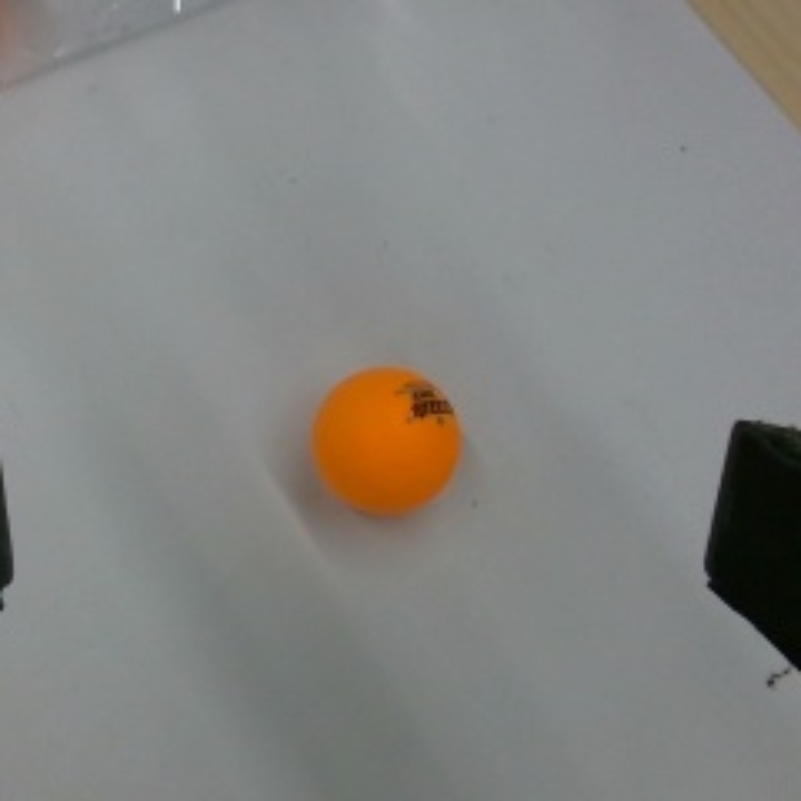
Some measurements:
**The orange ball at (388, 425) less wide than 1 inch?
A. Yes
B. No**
B

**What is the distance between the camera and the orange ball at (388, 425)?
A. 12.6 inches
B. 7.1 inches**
B

